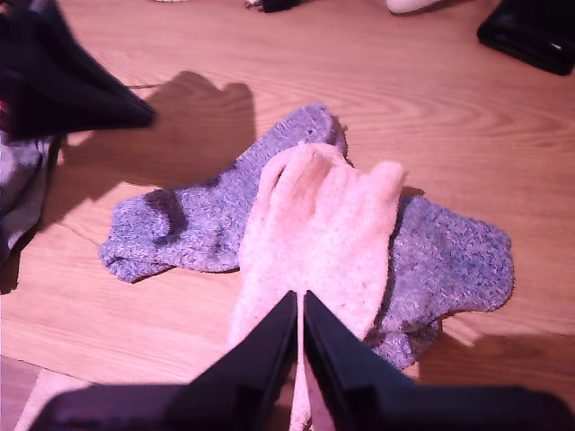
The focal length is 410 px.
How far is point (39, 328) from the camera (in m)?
0.328
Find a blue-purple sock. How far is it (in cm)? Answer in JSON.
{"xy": [181, 225], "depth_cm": 34.4}
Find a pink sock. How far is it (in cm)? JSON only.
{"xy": [319, 225], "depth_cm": 28.5}
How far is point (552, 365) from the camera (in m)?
0.269
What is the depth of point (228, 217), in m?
0.340
